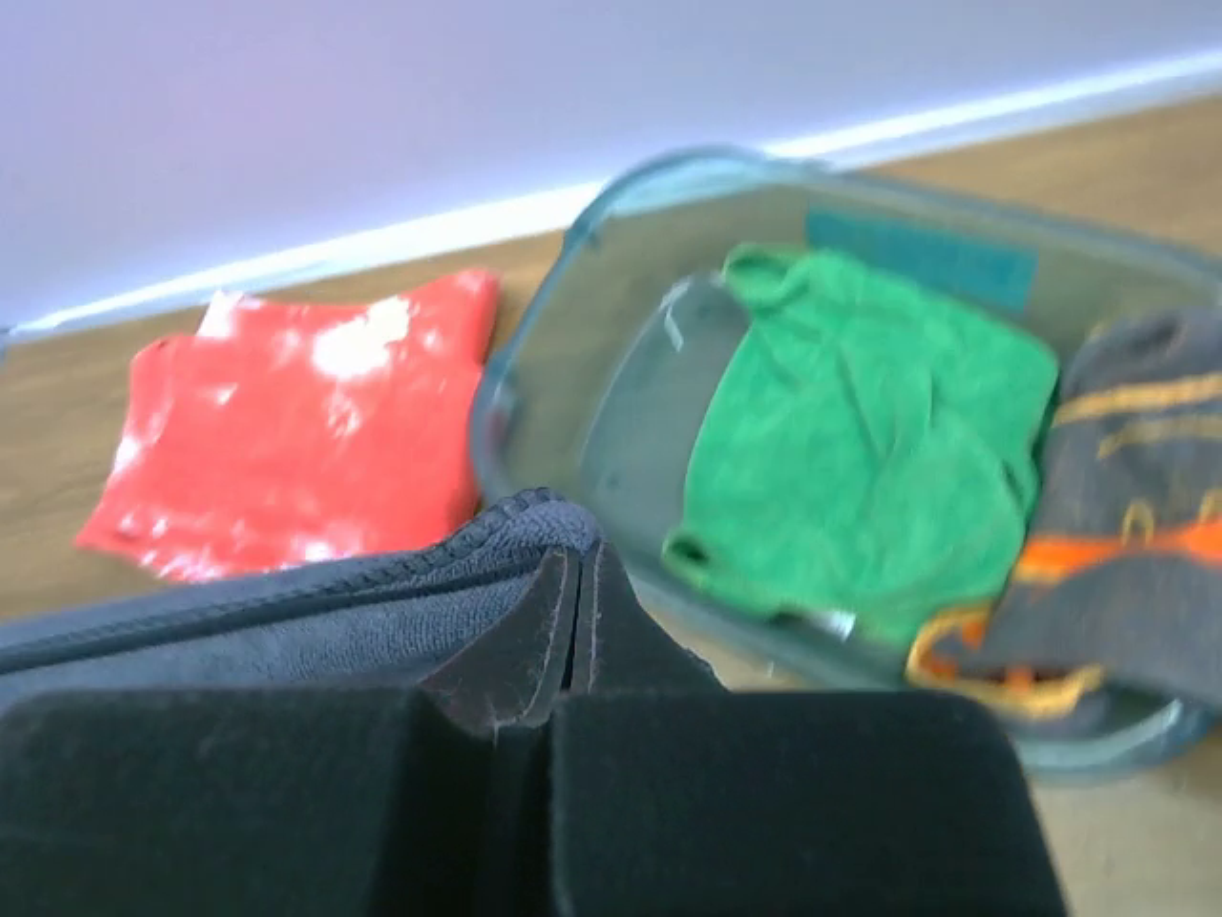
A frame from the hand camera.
Operator: What would you say the width of the green towel located at (863, 482) is in metres?
Robot: 0.182m
Operator: Estimate the distance that separates the green towel located at (863, 482) and the red cloth located at (294, 434). Answer in metres.
Robot: 0.375m
Operator: Find the depth of the red cloth located at (294, 434). Answer in metres.
Robot: 0.517m
